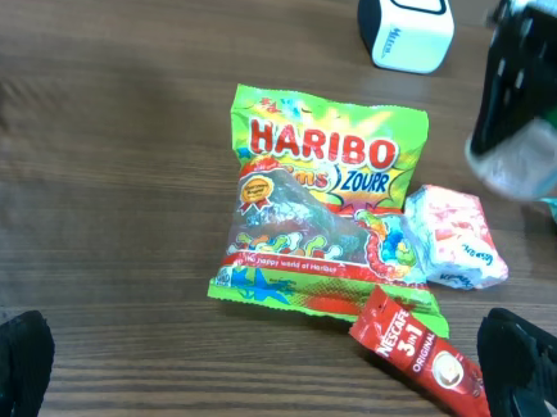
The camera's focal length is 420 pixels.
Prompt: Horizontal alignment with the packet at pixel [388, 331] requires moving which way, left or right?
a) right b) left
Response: a) right

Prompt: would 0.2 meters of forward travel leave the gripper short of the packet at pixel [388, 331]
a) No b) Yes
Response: a) No

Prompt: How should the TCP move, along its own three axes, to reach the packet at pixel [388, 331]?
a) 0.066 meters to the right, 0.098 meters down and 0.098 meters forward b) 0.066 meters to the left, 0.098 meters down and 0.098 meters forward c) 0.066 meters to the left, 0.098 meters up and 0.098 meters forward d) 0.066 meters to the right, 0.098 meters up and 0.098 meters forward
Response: a) 0.066 meters to the right, 0.098 meters down and 0.098 meters forward

